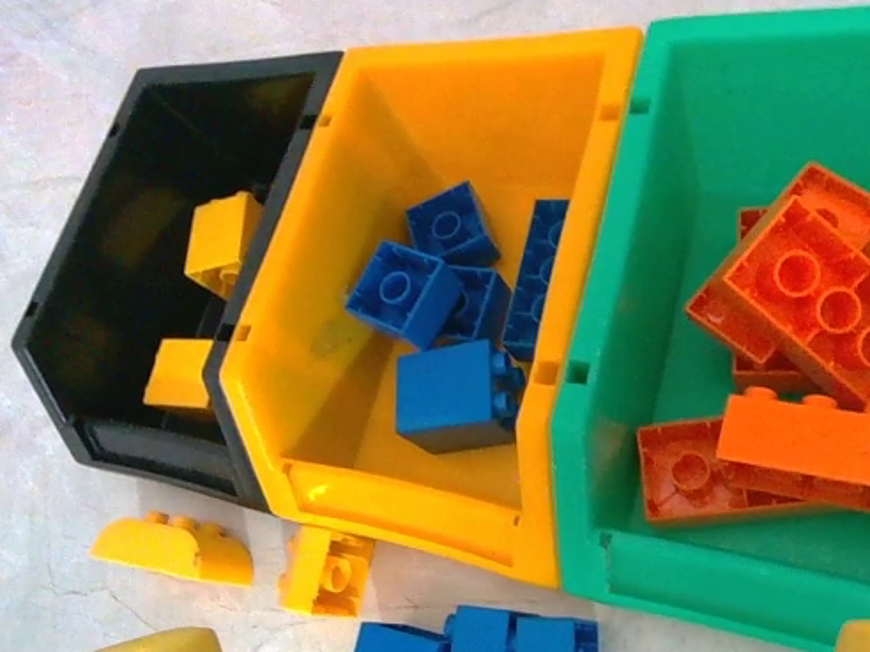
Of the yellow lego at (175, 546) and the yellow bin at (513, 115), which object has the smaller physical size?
The yellow lego
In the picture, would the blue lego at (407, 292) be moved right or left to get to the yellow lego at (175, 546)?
Left
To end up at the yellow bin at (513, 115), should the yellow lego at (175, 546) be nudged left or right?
Right
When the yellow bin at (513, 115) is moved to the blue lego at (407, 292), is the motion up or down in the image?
Down
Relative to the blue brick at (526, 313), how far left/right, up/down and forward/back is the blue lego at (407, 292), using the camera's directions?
4.4cm left; 0.7cm up; 0.9cm back
